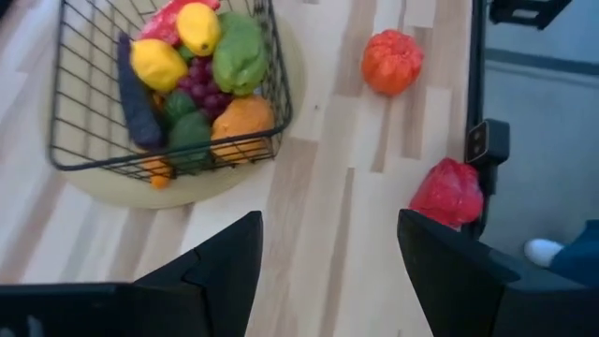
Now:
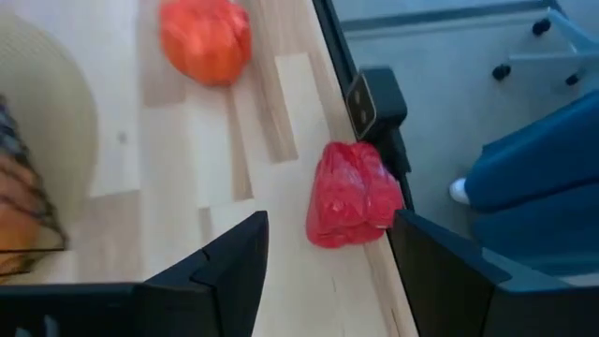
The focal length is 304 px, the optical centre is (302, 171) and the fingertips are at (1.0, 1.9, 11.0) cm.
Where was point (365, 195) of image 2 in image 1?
[460, 196]
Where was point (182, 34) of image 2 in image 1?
[381, 60]
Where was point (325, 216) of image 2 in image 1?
[430, 198]
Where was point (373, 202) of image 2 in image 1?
[463, 202]
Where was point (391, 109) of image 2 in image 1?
[498, 151]
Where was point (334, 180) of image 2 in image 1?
[443, 179]
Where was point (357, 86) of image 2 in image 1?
[479, 128]
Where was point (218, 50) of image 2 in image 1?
[397, 75]
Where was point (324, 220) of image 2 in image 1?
[429, 200]
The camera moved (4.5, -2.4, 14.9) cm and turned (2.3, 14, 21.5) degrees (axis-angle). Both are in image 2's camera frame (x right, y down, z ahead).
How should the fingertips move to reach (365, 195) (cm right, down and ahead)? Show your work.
Same point in image 1: (460, 196)
Lens distortion: small
Without the rotation = (460, 196) rotated by (-2.3, -14, -21.5) degrees = (377, 164)
Shift in y = 164 - 195 = -31 px
Pixels from centre = 164 - 171 = -7 px
Depth = (focal length * move down - pixels from centre * move ahead) / shift = (304 * (-2.4) - (-7) * 14.9) / (-31) = (-729.6 - (-104.3)) / (-31) = -625.3 / (-31) = 20.2 cm
Right of the camera = (x - centre x) * depth / focal length = (365 - 302) * 20.2 / 304 = 4.2 cm
Down from the camera = (y - centre y) * depth / focal length = (195 - 171) * 20.2 / 304 = 1.6 cm
Offset = (right, down, depth) - fingertips = (4.2, 1.6, 20.2) - (1.0, 1.9, 11.0) = (3.2, -0.3, 9.2) cm
Between the fingers? no
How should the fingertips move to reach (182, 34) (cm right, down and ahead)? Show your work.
Same point in image 1: (381, 60)
Lens distortion: small
Without the rotation = (381, 60) rotated by (-2.3, -14, -21.5) degrees = (264, 68)
Shift in x = 264 - 182 = 82 px
Pixels from centre = 264 - 302 = -38 px
Depth = (focal length * move right - pixels from centre * move ahead) / shift = (304 * 4.5 - (-38) * 14.9) / 82 = (1368 - (-566.2)) / 82 = 1934.2 / 82 = 23.6 cm
Right of the camera = (x - centre x) * depth / focal length = (182 - 302) * 23.6 / 304 = -9.3 cm
Down from the camera = (y - centre y) * depth / focal length = (34 - 171) * 23.6 / 304 = -10.6 cm
Offset = (right, down, depth) - fingertips = (-9.3, -10.6, 23.6) - (1.0, 1.9, 11.0) = (-10.3, -12.5, 12.6) cm
Between the fingers? no
